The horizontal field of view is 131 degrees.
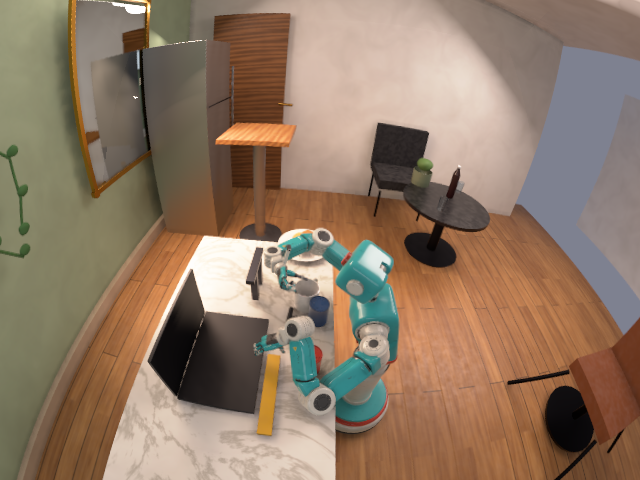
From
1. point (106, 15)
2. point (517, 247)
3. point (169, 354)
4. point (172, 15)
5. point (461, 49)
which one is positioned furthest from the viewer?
point (517, 247)

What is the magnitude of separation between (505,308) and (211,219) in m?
2.74

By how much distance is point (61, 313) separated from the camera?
1.18m

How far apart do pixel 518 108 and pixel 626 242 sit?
2.95 meters

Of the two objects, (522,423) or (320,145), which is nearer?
(522,423)

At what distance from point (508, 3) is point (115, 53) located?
357.9 centimetres

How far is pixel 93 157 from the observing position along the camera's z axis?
4.281 ft

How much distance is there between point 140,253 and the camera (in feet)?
6.90

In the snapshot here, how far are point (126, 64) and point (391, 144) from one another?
2693mm

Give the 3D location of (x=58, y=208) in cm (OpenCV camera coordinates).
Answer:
(-155.5, -18.7, 114.3)

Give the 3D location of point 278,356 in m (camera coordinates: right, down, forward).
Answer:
(-0.128, 0.358, 0.805)

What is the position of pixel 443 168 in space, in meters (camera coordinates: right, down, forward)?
(1.534, -0.888, 3.173)

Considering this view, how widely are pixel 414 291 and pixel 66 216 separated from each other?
257.1 cm

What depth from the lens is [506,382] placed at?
1.47 m

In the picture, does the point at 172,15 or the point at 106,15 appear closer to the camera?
the point at 106,15

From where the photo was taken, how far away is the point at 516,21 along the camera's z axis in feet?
6.40

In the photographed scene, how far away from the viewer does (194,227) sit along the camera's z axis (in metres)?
2.43

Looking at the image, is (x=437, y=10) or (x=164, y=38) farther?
(x=437, y=10)

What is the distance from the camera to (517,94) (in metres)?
2.50

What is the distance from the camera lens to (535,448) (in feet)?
3.40

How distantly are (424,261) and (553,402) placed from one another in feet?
5.49

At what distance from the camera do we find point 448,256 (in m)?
2.54

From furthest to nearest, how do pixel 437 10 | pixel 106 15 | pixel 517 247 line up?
1. pixel 517 247
2. pixel 437 10
3. pixel 106 15
